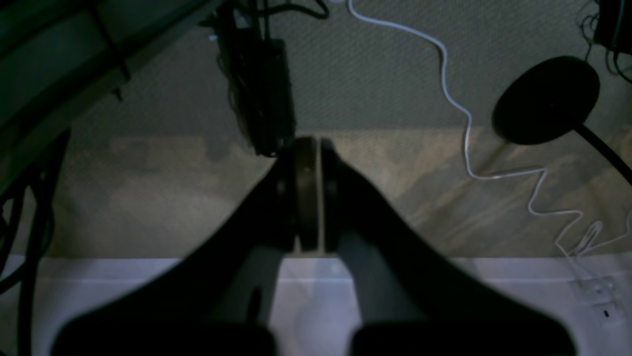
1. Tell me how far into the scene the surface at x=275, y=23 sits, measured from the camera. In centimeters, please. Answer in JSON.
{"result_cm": 22.2}
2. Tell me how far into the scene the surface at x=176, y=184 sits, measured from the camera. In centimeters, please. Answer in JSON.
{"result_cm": 31.2}
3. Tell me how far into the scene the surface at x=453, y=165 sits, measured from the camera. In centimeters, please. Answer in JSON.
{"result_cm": 32.7}
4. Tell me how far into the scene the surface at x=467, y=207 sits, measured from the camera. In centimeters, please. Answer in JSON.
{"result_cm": 37.5}
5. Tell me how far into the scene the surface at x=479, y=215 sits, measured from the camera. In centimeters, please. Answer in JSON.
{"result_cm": 38.7}
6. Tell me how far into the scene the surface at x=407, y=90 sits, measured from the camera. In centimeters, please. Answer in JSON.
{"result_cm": 26.4}
